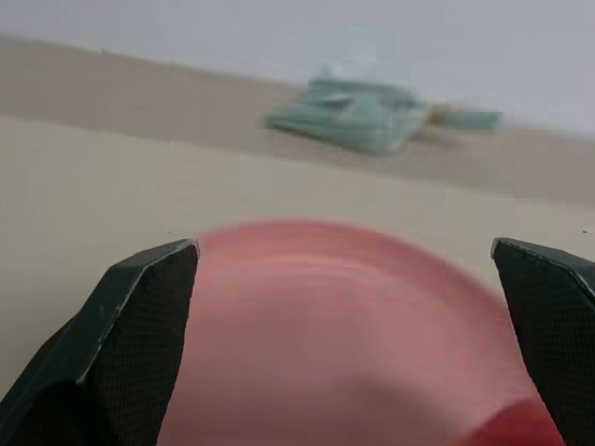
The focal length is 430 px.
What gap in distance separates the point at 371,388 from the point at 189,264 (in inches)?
4.06

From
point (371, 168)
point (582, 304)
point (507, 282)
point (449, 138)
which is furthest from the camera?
point (449, 138)

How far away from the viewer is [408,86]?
491mm

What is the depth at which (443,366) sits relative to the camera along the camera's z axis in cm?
17.8

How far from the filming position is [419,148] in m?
0.399

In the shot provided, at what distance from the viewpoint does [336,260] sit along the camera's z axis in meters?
0.213

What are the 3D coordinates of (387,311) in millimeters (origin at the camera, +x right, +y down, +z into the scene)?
(42, 41, 199)

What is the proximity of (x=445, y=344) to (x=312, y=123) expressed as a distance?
0.782ft

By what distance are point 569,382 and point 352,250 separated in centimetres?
14.6

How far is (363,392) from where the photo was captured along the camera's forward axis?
0.162m

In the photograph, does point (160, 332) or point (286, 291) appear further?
point (286, 291)

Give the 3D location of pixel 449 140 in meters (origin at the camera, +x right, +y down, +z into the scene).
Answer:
(0.156, -0.085, 0.432)

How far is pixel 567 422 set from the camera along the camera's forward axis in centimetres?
7.2

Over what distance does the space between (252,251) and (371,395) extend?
0.081 metres

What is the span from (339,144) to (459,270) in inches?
7.59

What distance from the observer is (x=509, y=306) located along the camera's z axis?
93mm

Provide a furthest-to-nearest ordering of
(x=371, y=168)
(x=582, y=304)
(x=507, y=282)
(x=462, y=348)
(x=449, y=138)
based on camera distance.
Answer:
(x=449, y=138), (x=371, y=168), (x=462, y=348), (x=507, y=282), (x=582, y=304)

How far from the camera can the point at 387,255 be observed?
216 millimetres

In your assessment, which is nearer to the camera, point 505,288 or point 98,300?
point 98,300

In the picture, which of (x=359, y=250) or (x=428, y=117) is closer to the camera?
(x=359, y=250)

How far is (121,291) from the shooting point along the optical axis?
0.068m

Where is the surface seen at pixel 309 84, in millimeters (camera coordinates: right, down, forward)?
(14, -157, 480)

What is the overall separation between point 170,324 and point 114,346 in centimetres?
2.0
